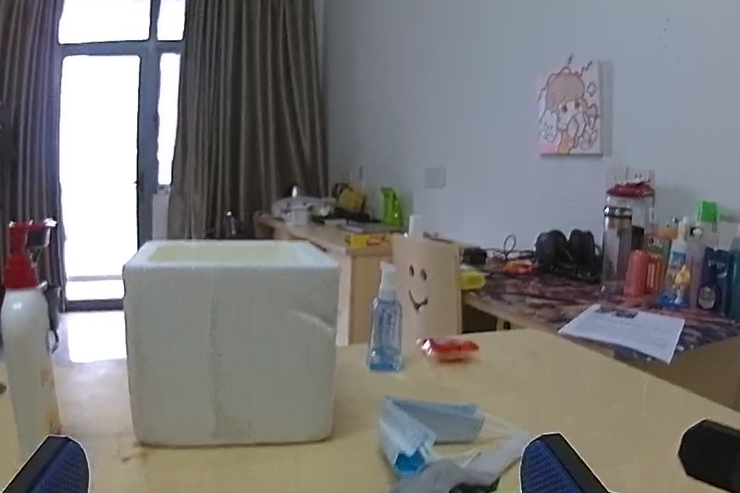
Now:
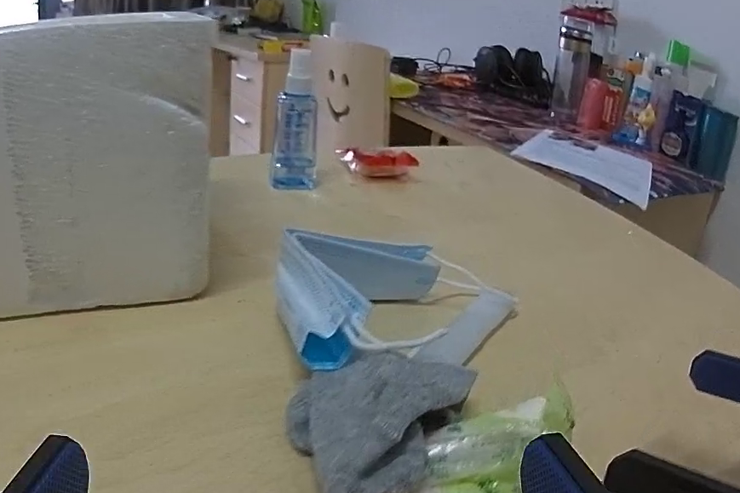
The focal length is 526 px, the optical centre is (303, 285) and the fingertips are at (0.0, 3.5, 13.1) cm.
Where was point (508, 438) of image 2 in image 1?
out of view
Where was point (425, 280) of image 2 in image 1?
[475, 428]
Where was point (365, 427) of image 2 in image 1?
[429, 492]
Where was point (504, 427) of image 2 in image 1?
out of view
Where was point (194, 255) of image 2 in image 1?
[324, 413]
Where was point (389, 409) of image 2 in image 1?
[442, 482]
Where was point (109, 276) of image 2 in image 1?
[267, 423]
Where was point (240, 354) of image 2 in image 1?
[356, 474]
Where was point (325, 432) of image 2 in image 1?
out of view
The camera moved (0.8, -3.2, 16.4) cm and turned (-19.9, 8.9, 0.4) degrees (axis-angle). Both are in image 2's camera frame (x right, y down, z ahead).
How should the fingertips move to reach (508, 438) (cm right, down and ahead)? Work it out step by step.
Same point in image 1: out of view, so can't triangulate
Depth by eye: about 17.9 cm
Right of the camera: about 7.6 cm
Down from the camera: about 5.7 cm
From the fingertips = (right, down, depth) - fingertips = (7.6, 5.7, 17.9) - (0.0, 3.5, 13.1) = (7.6, 2.2, 4.8) cm
Between the fingers? no
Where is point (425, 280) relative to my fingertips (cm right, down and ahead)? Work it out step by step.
Same point in image 1: (475, 428)
Lens distortion: too large to triangulate
Depth by eye: about 31.1 cm
Right of the camera = (x - centre x) * depth / focal length = (425 - 303) * 31.1 / 526 = 7.2 cm
Down from the camera = (y - centre y) * depth / focal length = (280 - 285) * 31.1 / 526 = -0.3 cm
From the fingertips = (right, down, depth) - fingertips = (7.2, -0.3, 31.1) - (0.0, 3.5, 13.1) = (7.2, -3.8, 18.0) cm
Between the fingers? no
